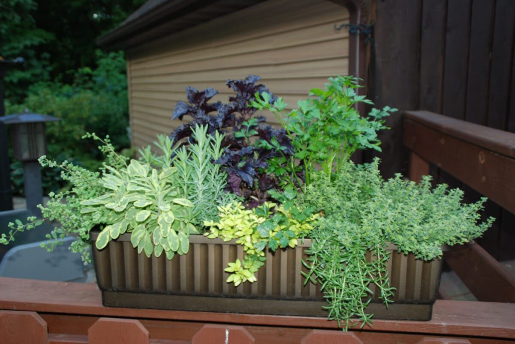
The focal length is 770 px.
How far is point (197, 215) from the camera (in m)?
1.323
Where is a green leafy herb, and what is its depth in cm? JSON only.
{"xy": [327, 125], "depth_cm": 134.4}
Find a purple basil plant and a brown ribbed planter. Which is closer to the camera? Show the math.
Purple basil plant: pixel (240, 137), depth ~ 140.7 cm
Brown ribbed planter: pixel (258, 296), depth ~ 127.4 cm
Comparison: 127.4 < 140.7
Closer to the camera: brown ribbed planter
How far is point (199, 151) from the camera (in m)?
1.336
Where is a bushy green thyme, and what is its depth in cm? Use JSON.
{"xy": [376, 226], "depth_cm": 120.7}
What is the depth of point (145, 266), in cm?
128.9
